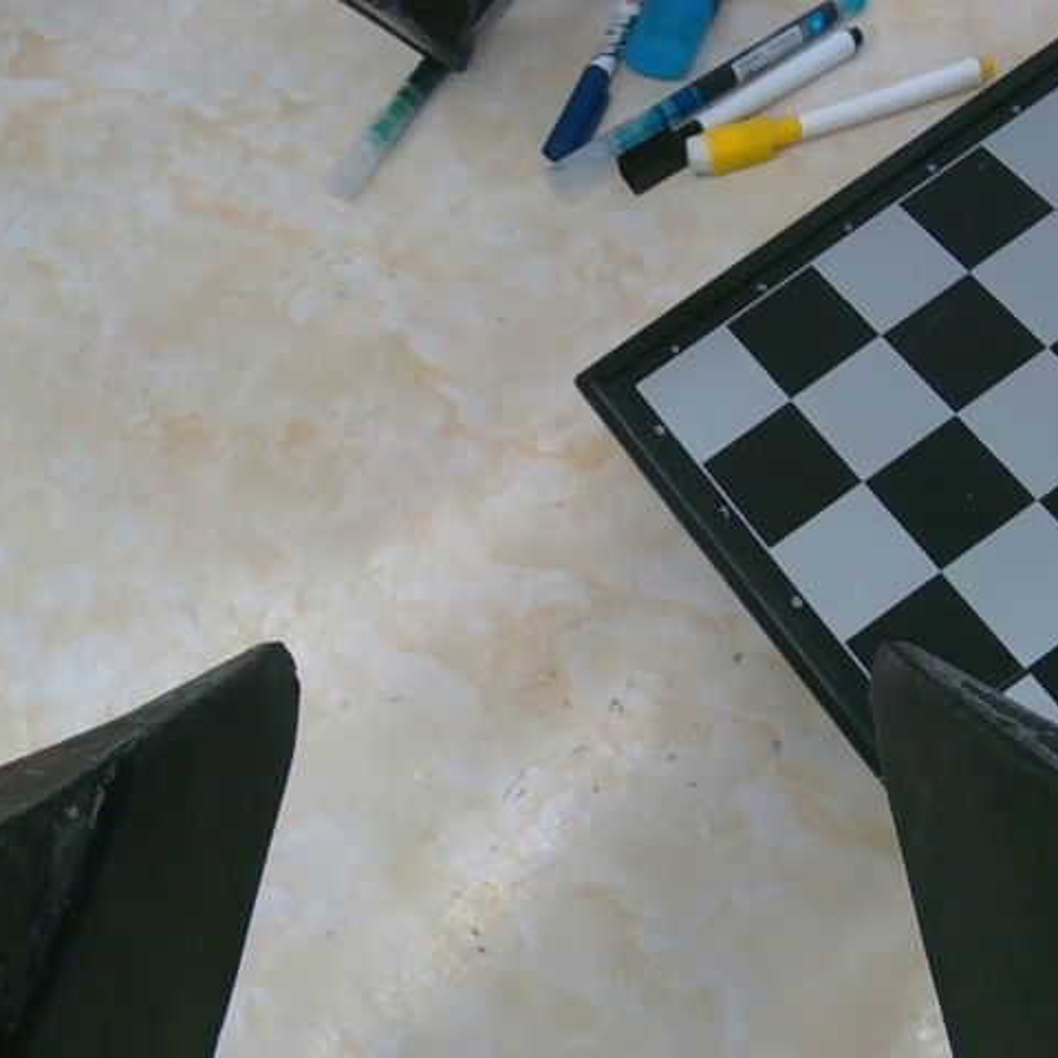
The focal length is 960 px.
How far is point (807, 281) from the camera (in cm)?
31.5
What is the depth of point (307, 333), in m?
0.37
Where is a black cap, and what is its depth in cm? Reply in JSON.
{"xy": [651, 164], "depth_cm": 35.6}
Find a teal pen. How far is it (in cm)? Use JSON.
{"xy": [578, 175], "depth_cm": 36.9}
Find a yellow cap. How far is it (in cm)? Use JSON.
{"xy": [728, 148], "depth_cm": 34.9}
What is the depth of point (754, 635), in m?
0.30
